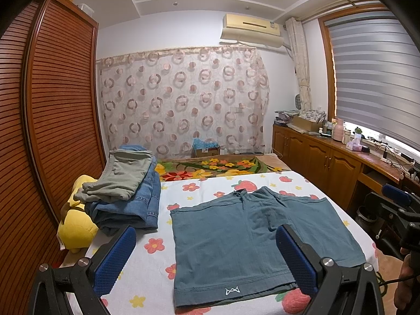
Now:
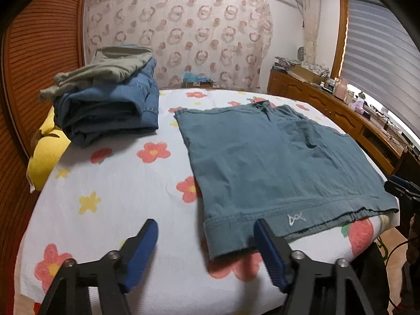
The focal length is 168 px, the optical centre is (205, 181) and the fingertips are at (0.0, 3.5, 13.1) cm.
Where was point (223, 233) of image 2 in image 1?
[181, 296]
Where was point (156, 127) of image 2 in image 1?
[156, 227]
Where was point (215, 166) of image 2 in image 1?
[187, 259]
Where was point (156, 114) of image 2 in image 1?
[156, 217]
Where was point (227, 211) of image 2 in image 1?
[187, 285]
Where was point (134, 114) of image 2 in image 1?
[141, 220]
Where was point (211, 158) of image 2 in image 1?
[186, 252]
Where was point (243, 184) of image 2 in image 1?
[203, 269]
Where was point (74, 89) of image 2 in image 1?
[99, 200]
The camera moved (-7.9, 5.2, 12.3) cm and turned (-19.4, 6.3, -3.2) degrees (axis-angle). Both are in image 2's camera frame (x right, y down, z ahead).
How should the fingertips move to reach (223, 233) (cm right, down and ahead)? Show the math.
Match in image 1: (181, 296)
Lens distortion: too large to triangulate
Depth by eye ≈ 11.9 cm
Right of the camera = (x - centre x) × depth / focal length = (223 - 205) × 11.9 / 168 = 1.3 cm
Down from the camera = (y - centre y) × depth / focal length = (233 - 181) × 11.9 / 168 = 3.7 cm
Offset = (right, down, depth) - fingertips = (1.3, 3.7, 11.9) - (0.0, 3.5, 13.1) = (1.3, 0.2, -1.2) cm
If I closed now, would that point be between the fingertips? yes
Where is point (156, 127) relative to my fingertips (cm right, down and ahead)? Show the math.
Match in image 1: (156, 227)
Lens distortion: too large to triangulate
Depth by eye ≈ 23.2 cm
Right of the camera ≈ -7.2 cm
Down from the camera ≈ -7.9 cm
Offset = (right, down, depth) - fingertips = (-7.2, -7.9, 23.2) - (0.0, 3.5, 13.1) = (-7.2, -11.4, 10.1) cm
If I closed now, would that point be between the fingertips? no
